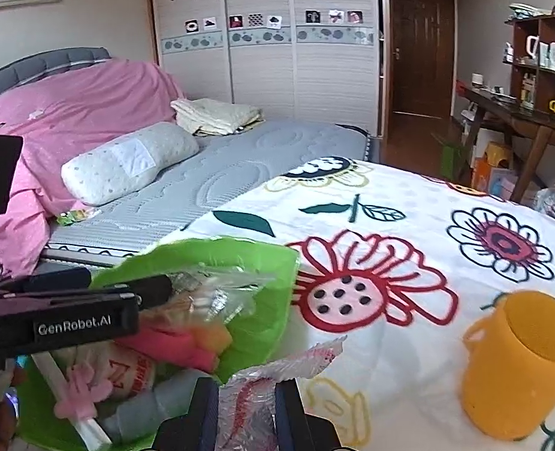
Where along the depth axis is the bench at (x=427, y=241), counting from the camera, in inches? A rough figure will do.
Somewhere near 15 inches.

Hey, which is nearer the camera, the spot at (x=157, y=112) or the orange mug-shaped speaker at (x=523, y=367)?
Going with the orange mug-shaped speaker at (x=523, y=367).

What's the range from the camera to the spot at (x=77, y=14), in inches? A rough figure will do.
I'd estimate 93 inches.

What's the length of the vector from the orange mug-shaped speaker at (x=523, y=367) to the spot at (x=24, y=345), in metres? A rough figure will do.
The distance is about 0.24 metres.

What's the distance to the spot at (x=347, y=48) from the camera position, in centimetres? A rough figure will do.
I'd say 315 centimetres.

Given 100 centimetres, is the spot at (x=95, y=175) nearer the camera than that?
no

